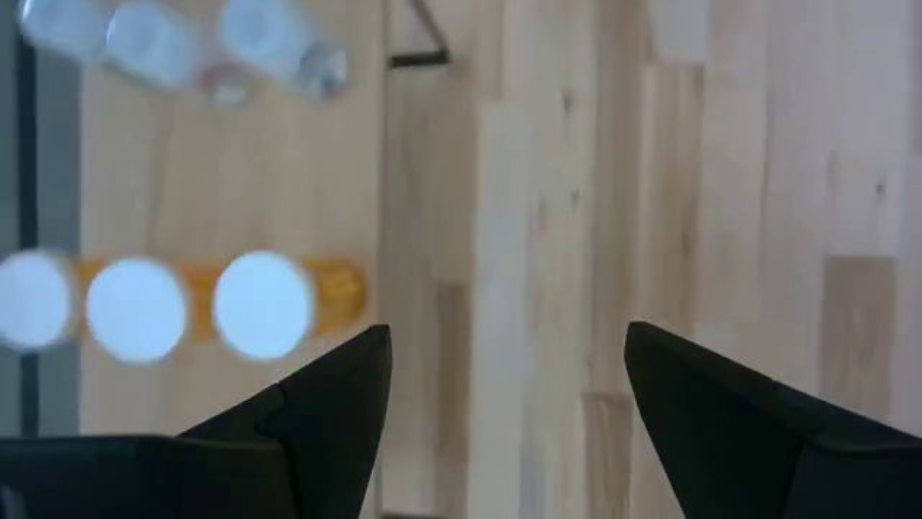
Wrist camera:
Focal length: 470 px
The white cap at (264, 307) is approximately 44mm in width.
